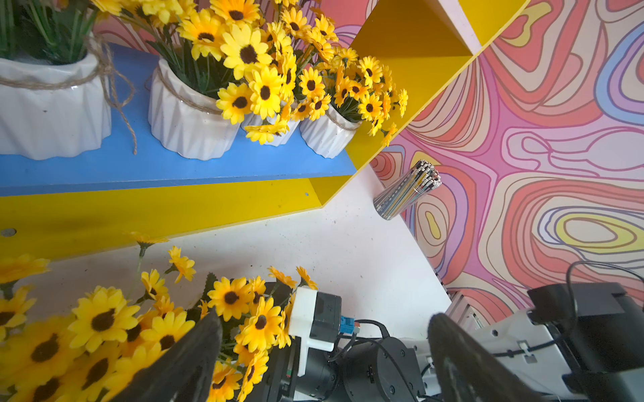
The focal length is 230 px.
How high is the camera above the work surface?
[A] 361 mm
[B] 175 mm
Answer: [A] 361 mm
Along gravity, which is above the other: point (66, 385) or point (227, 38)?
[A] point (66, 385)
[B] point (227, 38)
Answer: [B] point (227, 38)
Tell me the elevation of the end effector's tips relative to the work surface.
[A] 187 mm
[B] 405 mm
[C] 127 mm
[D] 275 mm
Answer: [D] 275 mm
